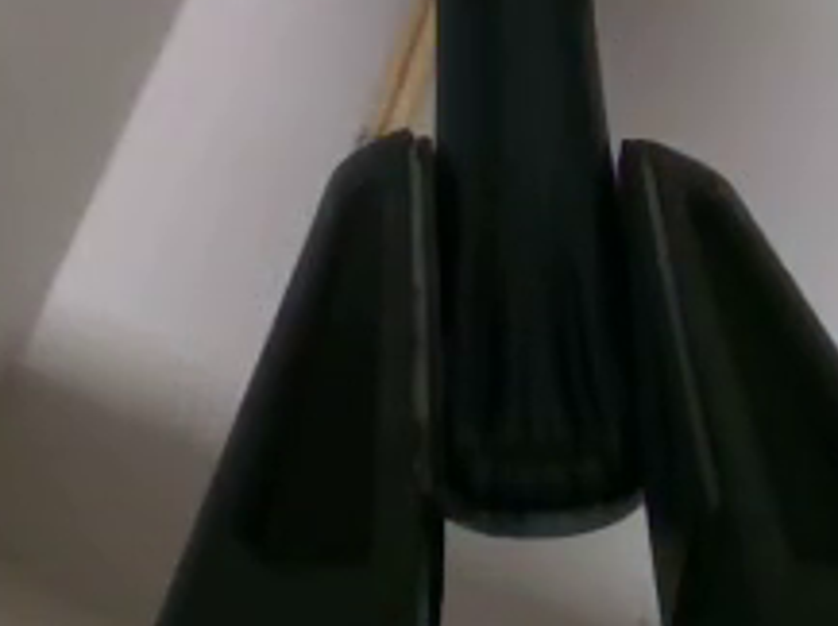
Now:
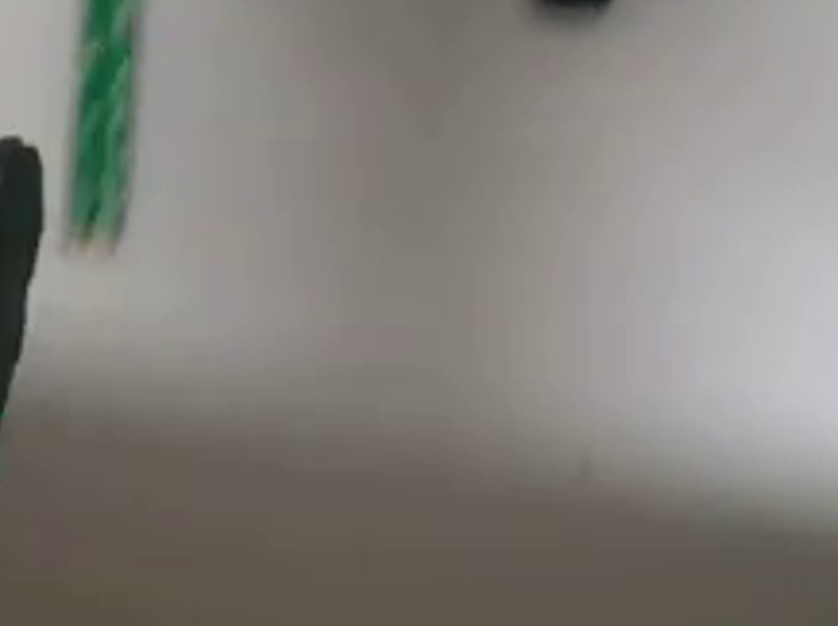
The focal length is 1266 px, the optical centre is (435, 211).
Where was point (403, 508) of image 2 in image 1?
out of view
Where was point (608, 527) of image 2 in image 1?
out of view
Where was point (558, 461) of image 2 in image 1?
out of view
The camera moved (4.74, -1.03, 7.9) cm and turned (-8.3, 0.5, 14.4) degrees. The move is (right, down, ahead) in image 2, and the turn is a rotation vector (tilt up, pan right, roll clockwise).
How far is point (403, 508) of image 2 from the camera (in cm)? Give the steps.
Same point in image 1: out of view, so can't triangulate
Estimated depth ~ 32.4 cm
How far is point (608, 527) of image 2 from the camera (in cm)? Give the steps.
Same point in image 1: out of view, so can't triangulate
Estimated depth ~ 32.1 cm
